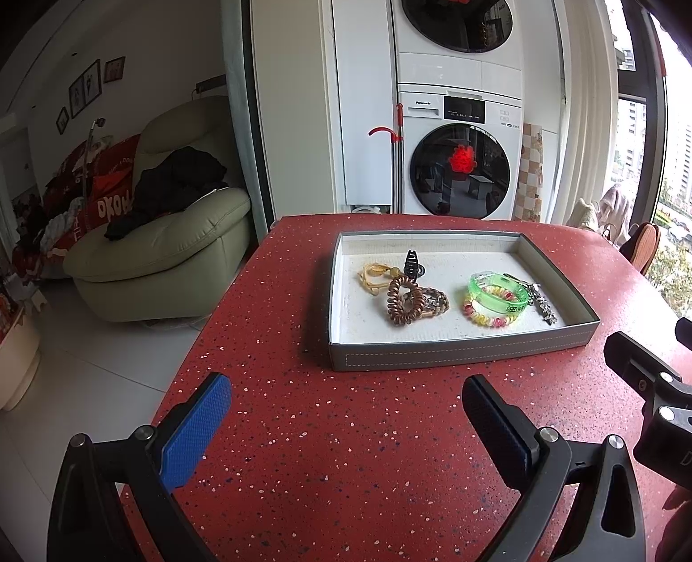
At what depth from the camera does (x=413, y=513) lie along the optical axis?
4.98 inches

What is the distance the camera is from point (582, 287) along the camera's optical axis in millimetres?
303

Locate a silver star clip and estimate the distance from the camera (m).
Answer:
(544, 304), 0.264 m

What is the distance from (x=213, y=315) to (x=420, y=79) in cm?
119.4

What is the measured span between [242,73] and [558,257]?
1.117 meters

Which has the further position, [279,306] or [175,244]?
[175,244]

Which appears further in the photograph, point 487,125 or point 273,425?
point 487,125

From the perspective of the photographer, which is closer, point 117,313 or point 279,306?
point 279,306

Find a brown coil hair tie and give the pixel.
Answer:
[404,302]

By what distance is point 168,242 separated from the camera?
78.7cm

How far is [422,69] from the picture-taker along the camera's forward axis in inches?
35.03

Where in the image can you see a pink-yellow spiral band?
(488, 319)

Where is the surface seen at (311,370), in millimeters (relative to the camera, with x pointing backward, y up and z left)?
(-236, -80, 31)

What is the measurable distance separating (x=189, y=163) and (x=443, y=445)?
133.5 cm

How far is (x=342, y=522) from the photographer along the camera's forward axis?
0.413ft

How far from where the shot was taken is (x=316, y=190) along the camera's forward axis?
1.013 metres

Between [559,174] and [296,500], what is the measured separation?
5.799 ft

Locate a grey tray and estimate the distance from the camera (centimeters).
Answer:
[458, 357], 21.8 centimeters

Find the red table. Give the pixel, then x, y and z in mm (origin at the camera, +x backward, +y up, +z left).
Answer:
(342, 458), at (-167, -125, 2)

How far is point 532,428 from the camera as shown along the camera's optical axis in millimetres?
63

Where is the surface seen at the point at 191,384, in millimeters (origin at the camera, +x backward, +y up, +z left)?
(-225, -99, 151)

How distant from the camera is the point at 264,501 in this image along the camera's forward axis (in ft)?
0.455

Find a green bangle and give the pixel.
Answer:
[498,293]
